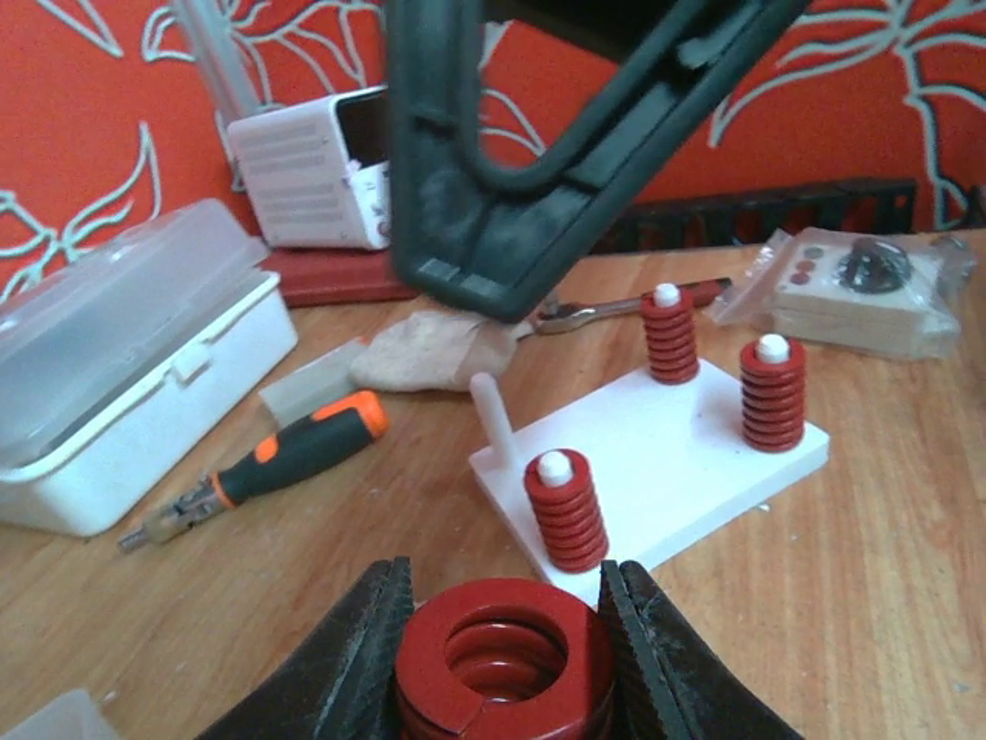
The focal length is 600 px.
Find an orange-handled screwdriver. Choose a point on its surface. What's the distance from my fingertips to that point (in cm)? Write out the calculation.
Where the fingertips would meet: pixel (508, 588), depth ≈ 9.5 cm
Orange-handled screwdriver: pixel (330, 435), depth ≈ 39.5 cm
Forward = object depth - fingertip depth = 39.5 - 9.5 = 30.0 cm
Right of the fingertips ≈ -11.5 cm
Down from the fingertips ≈ 0.5 cm
Total distance = √(forward² + right² + down²) = √(30.0² + (-11.5)² + 0.5²) = 32.1 cm
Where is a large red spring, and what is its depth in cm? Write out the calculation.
Pixel: (772, 361)
Edge pixels: (743, 393), (804, 393)
Size in the image = 804 - 743 = 61 px
True size ≈ 2.8 cm
Distance from the camera = focal length · true size / size in the image = 600 · 2.8 / 61 = 27.5 cm
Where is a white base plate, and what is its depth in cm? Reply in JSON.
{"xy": [675, 470], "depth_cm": 31.1}
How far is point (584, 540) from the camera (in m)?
0.263
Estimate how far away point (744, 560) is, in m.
0.276
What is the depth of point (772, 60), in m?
0.505
